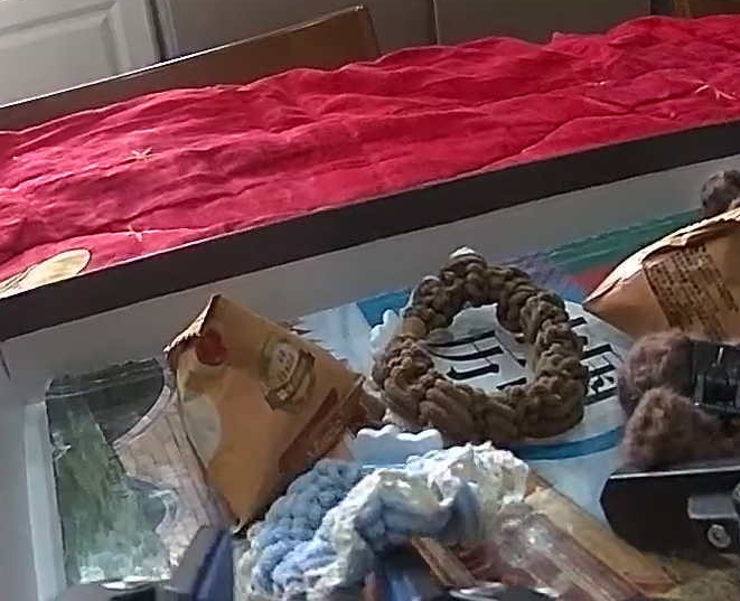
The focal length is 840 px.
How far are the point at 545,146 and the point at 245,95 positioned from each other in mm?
197

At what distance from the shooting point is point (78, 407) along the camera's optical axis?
0.795 ft

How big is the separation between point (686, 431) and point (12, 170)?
41.7cm

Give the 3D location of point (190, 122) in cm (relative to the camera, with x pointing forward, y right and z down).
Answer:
(48.4, -10.6, -10.8)

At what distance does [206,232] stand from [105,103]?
0.381 meters

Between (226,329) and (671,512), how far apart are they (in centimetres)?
10.9

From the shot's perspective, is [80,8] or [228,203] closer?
[228,203]

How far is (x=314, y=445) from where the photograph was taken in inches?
7.96

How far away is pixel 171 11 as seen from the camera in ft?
4.188

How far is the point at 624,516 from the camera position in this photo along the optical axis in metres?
0.178

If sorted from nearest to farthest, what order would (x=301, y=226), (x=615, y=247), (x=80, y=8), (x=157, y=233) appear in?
(x=301, y=226)
(x=615, y=247)
(x=157, y=233)
(x=80, y=8)

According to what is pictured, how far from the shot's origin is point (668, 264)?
0.765 feet

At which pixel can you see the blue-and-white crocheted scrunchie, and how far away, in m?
(391, 509), 0.143 m

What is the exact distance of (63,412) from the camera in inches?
9.44

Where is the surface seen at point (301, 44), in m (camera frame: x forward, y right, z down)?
(0.699, -0.057, -0.223)

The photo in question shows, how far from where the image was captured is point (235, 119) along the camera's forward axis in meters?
0.481

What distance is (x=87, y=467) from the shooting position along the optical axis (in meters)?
0.221
